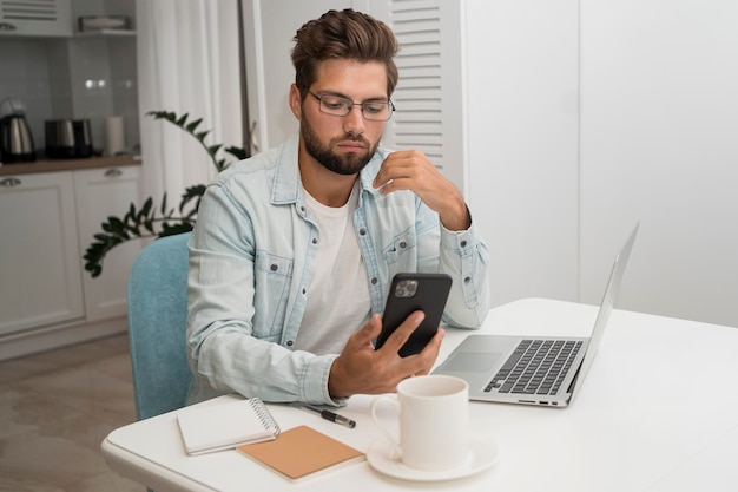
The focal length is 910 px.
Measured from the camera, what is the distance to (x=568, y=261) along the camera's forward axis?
9.91ft

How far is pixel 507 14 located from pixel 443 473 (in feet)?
6.88

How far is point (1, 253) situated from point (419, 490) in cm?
373

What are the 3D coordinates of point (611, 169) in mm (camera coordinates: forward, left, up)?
(2889, -766, 242)

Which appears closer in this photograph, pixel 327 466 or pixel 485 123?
pixel 327 466

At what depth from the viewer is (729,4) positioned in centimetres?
256

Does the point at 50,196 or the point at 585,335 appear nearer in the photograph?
the point at 585,335

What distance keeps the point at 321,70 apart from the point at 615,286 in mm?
705

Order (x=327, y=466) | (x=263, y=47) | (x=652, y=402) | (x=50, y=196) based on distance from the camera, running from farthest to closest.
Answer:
(x=50, y=196)
(x=263, y=47)
(x=652, y=402)
(x=327, y=466)

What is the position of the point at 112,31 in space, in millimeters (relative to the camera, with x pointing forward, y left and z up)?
(4809, 1350, 1130)

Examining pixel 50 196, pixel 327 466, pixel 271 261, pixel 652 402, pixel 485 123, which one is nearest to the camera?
pixel 327 466

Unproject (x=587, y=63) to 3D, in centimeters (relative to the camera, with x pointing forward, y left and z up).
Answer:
(288, -69, 58)

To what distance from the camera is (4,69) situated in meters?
4.85

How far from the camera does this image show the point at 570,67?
290 cm

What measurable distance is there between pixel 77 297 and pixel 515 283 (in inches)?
97.7

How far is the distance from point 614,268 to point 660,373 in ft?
0.74

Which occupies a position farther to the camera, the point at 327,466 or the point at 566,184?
the point at 566,184

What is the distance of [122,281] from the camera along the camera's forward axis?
187 inches

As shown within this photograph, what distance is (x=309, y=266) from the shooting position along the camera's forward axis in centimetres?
170

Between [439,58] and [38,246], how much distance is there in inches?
96.8

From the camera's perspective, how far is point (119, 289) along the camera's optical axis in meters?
4.73

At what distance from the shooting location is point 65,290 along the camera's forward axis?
454cm

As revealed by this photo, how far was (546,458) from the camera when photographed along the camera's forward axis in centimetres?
112
